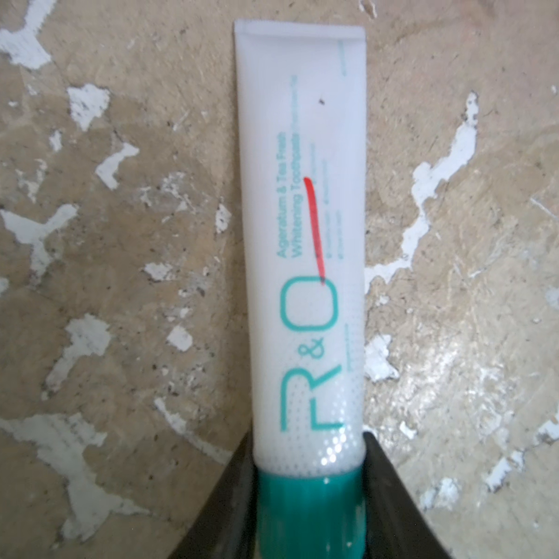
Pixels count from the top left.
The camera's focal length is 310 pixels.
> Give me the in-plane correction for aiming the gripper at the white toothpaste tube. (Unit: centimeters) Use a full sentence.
To line the gripper up with the white toothpaste tube, it should move 0.4 cm right and 6.1 cm up.
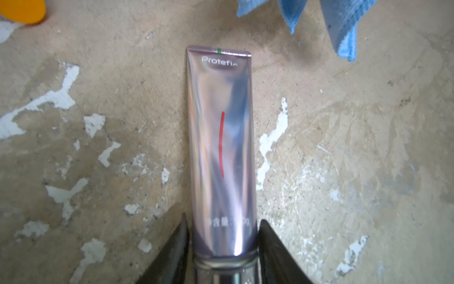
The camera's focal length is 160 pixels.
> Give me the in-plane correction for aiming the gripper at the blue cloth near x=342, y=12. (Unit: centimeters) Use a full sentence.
To line the gripper up with the blue cloth, it should move 7.5 cm right and 11.0 cm up.
